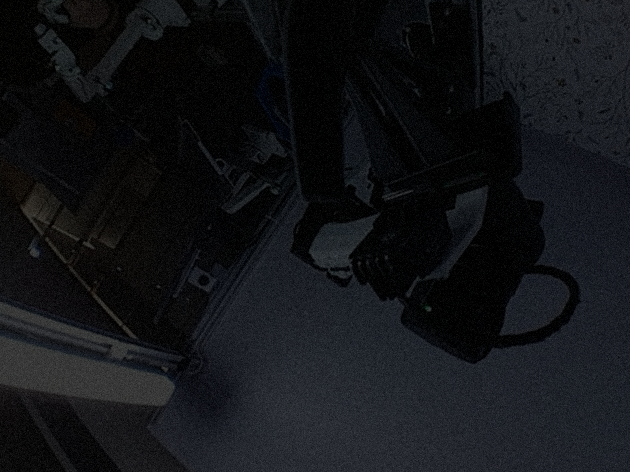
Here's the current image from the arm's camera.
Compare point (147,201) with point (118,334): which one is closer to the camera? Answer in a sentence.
Of the two, point (147,201) and point (118,334), the one nearest the camera is point (118,334).
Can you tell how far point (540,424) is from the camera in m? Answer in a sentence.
Point (540,424) lies at roughly 0.55 metres from the camera.
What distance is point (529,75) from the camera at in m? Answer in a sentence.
Point (529,75) has a depth from the camera of 0.58 metres.
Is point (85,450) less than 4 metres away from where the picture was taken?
Yes.
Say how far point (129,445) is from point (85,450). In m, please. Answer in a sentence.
Between point (129,445) and point (85,450), the distance is 0.31 metres.
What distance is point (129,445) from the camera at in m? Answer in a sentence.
The distance from the camera to point (129,445) is 2.24 metres.
